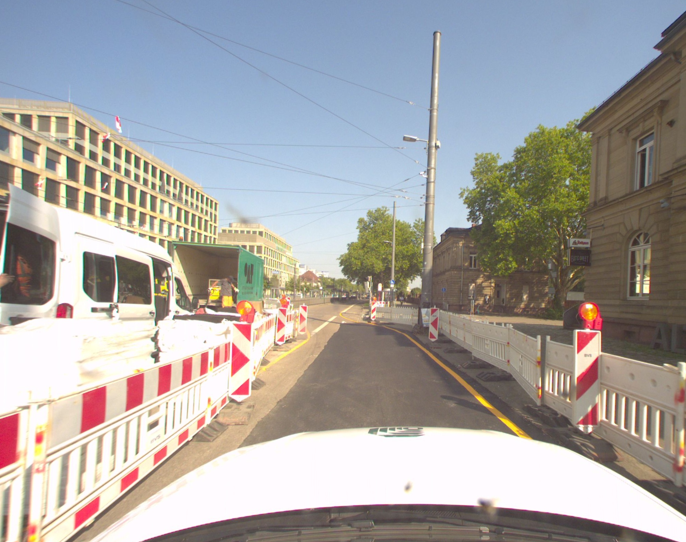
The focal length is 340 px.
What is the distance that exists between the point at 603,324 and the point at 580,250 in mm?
3570

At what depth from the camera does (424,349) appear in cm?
956

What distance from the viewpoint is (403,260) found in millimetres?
59201

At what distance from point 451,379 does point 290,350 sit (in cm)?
571

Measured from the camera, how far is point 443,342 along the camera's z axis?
1103 cm

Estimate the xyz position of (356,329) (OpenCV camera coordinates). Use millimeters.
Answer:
(742, 2747, 15826)

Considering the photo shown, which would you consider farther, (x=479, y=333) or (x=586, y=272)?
(x=586, y=272)

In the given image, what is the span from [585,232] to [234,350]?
1546cm

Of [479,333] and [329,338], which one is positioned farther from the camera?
[329,338]

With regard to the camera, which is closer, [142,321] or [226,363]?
[226,363]

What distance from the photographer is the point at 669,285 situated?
970 centimetres

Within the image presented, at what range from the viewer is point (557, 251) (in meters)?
37.2

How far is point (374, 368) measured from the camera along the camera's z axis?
24.0 ft

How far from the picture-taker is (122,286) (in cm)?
589

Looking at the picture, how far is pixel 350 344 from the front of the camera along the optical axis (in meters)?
11.1

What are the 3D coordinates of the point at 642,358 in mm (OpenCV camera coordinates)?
(8604, 2437, 8300)

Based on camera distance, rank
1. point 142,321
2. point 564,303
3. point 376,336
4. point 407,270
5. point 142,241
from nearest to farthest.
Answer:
point 142,321 < point 142,241 < point 376,336 < point 564,303 < point 407,270

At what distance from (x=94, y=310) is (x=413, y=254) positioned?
56.5 meters

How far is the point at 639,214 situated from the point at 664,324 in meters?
4.81

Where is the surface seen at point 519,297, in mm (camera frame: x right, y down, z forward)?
(23173, 3268, 40778)

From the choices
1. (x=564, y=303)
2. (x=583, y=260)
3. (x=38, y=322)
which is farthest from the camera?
(x=564, y=303)

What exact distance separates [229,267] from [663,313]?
68.4ft

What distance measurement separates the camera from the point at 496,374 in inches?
250
